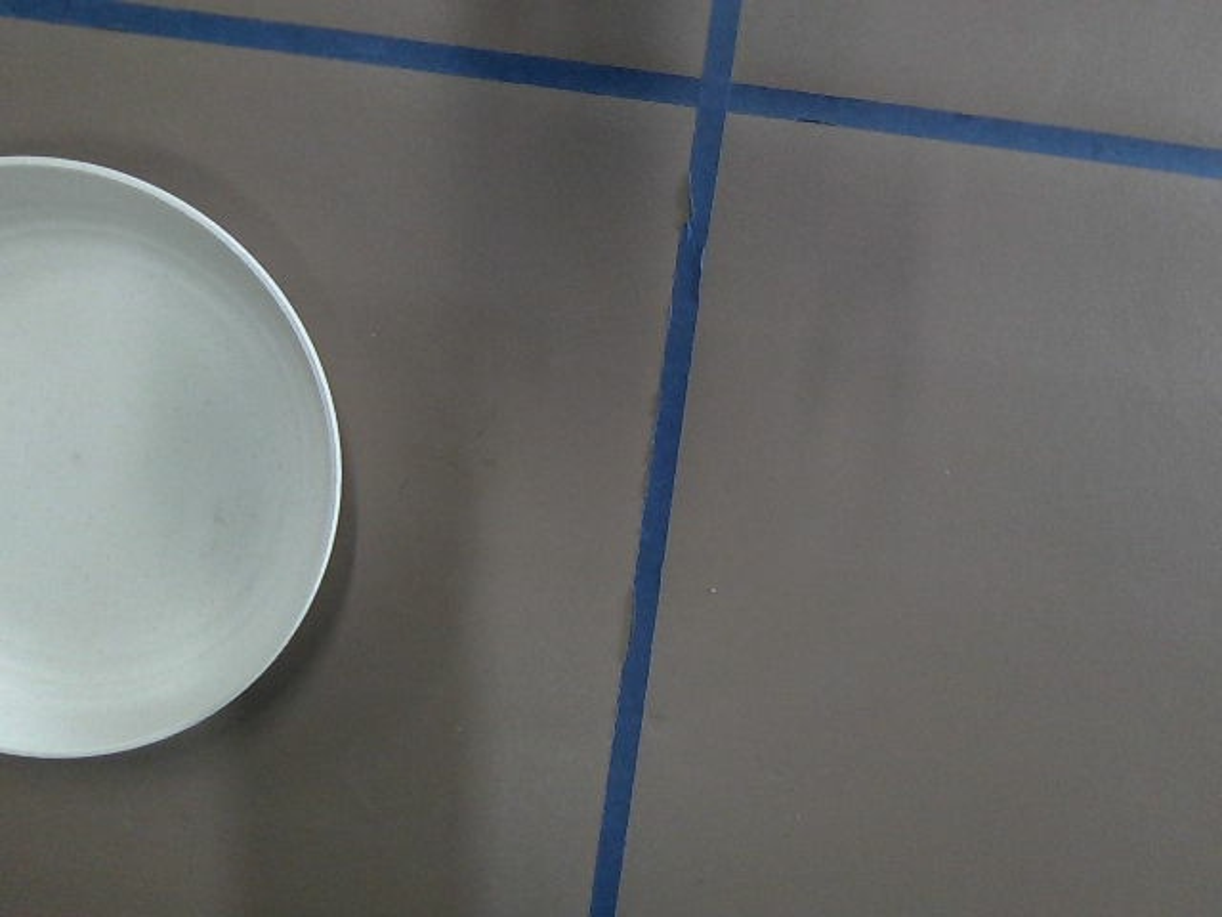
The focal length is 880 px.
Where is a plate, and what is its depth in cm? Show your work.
Location: (134, 459)
Edges: (171, 195), (171, 736)
Size in the image = 736 − 195 = 541 px
Real size ≈ 18.8 cm
Distance from the camera = focal length × real size ÷ size in the image = 880 × 18.8 ÷ 541 = 30.6 cm
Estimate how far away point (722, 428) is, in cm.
32.3
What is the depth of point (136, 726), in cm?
31.3
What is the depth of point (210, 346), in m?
0.315
